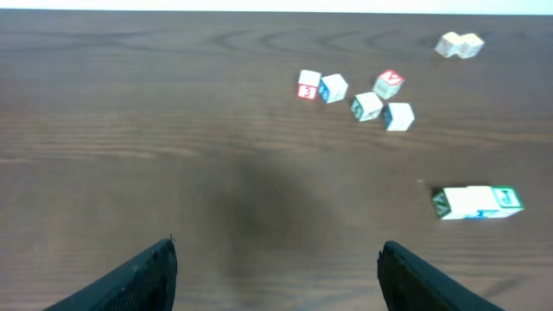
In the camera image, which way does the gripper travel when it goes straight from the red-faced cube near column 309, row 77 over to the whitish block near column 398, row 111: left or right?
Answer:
Right.
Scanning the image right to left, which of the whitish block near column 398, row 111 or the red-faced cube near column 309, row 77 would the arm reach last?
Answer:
The red-faced cube.
